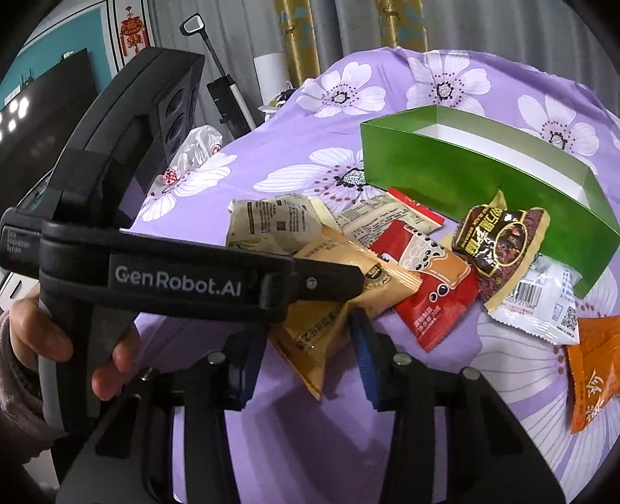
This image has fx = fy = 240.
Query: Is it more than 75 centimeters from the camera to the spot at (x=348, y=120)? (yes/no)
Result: no
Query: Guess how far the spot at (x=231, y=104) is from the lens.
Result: 108.3 centimeters
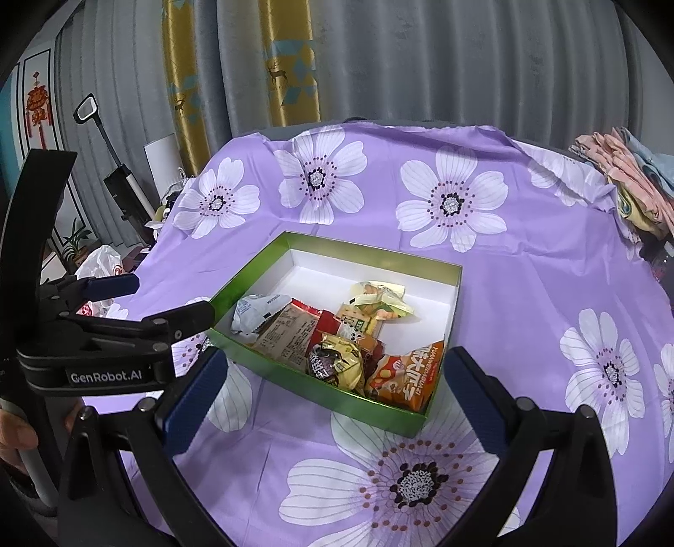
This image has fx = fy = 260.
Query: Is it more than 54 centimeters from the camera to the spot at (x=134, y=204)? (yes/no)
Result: yes
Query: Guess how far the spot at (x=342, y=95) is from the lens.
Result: 77.8 centimeters
